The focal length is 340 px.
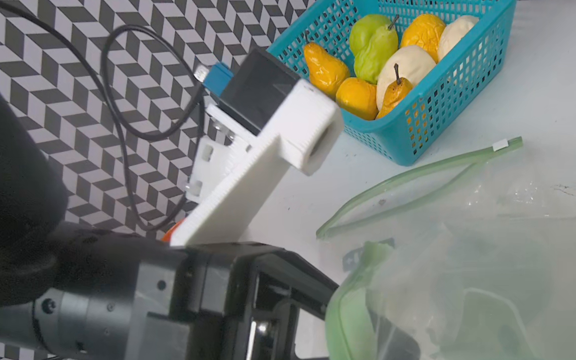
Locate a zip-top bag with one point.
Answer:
[564,326]

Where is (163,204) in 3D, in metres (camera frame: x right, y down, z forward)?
(-0.206, 0.043, 0.606)

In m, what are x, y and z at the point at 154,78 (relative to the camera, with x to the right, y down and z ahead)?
(-0.192, -0.137, 0.551)

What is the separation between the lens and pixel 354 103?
460mm

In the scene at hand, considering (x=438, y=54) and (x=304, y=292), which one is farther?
(x=438, y=54)

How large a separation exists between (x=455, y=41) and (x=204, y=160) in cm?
37.2

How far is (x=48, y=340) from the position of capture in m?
0.151

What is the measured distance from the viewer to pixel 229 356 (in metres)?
0.136

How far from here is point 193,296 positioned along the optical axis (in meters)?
0.129

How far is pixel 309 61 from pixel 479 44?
0.248 m

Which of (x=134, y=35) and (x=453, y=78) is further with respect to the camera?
(x=134, y=35)

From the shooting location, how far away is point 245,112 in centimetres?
15.0

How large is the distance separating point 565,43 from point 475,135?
16.3cm

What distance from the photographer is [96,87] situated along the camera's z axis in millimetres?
513

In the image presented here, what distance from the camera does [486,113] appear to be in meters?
0.393

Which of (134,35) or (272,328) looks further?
(134,35)

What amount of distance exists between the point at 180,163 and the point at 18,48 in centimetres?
22.8

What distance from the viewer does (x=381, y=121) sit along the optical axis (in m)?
0.339
